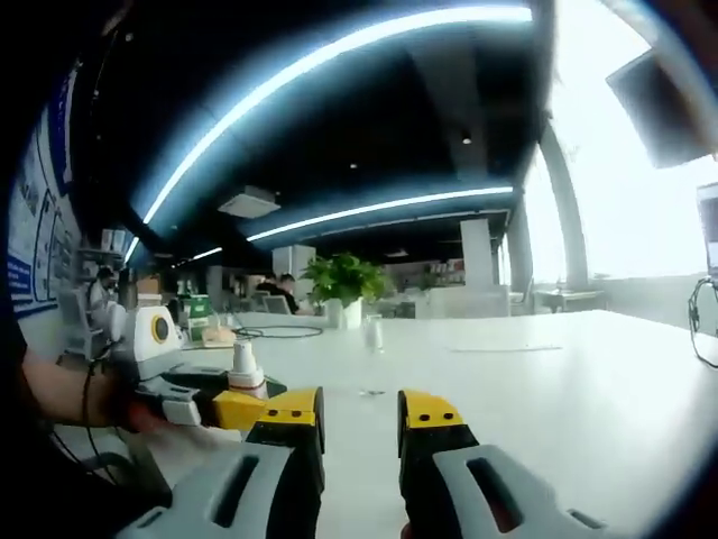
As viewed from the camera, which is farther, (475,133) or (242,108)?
(475,133)

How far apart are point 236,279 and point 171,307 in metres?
4.813

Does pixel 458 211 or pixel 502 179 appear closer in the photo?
pixel 502 179

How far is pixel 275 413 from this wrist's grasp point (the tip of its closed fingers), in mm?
71

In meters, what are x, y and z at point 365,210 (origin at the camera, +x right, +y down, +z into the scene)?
(-0.096, -1.262, 4.377)

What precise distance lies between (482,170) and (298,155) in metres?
2.768

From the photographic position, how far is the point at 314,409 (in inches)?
3.19

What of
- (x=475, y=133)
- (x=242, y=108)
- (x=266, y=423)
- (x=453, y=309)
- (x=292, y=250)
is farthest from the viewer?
(x=292, y=250)

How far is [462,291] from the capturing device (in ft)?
4.035

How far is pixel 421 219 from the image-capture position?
4.961 meters

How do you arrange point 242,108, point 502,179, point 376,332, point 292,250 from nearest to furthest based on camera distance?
1. point 376,332
2. point 242,108
3. point 502,179
4. point 292,250

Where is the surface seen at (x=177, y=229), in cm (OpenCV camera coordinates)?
(-448.2, -111.7, 413.0)

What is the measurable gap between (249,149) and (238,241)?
3.259 m

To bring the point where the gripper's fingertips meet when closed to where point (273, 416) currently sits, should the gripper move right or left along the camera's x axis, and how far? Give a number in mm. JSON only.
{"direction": "left", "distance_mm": 47}

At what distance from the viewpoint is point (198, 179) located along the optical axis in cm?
280.9

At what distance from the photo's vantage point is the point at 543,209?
2.667m

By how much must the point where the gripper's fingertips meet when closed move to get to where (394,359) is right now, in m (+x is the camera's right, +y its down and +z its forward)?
(0.044, 0.133, 0.395)

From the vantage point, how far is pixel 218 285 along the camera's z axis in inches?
192.39

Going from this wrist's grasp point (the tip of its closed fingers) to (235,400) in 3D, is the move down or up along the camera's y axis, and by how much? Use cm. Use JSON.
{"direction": "down", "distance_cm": 3.1}

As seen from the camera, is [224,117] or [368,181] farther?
[368,181]

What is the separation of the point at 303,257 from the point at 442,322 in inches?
193.80

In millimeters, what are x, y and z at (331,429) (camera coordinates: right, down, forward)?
(-44, 174, 231)

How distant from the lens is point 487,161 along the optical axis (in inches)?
116.54

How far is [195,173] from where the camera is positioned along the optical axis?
2.668 m

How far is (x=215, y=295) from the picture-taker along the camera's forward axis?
4.825 meters

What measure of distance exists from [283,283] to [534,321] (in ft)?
10.992

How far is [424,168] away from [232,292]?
4.843 meters
